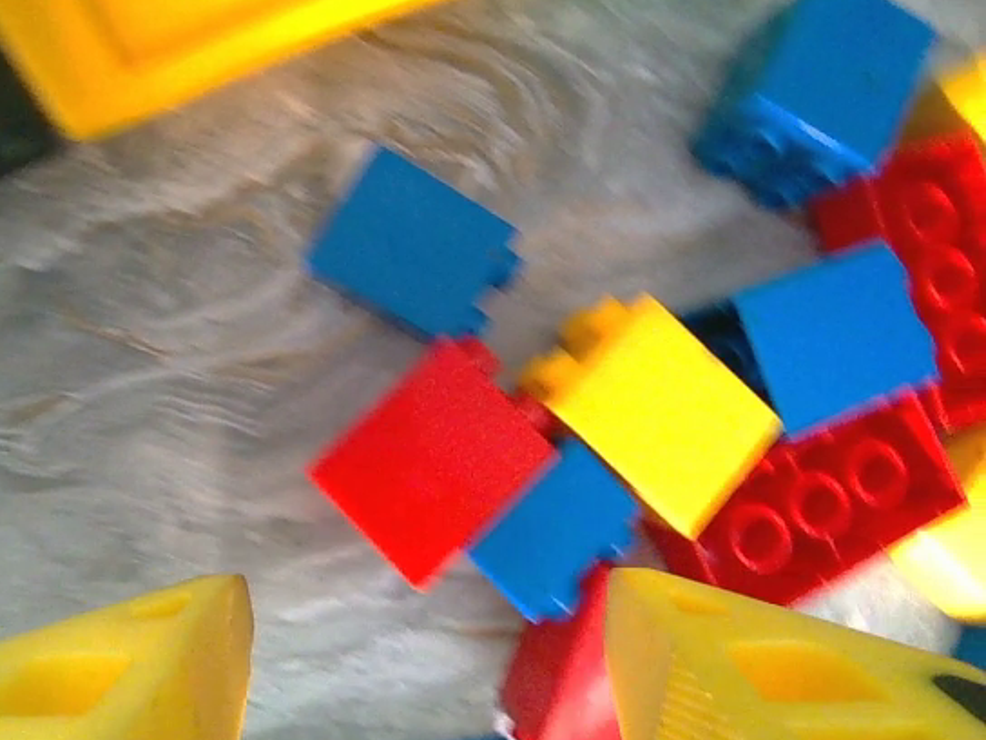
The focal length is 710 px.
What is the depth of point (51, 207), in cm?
16.4
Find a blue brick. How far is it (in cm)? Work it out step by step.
Location: (410, 243)
Endpoints: (339, 205), (486, 295)
Size in pixels = sqrt((486 - 339)^2 + (295 - 205)^2) = 172 px
Physical size: about 3.8 cm
Depth = focal length * physical size / size in pixels = 710 * 3.8 / 172 = 15.7 cm
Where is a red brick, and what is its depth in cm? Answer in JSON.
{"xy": [551, 706], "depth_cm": 13.6}
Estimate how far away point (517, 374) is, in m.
0.173
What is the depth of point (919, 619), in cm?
17.8
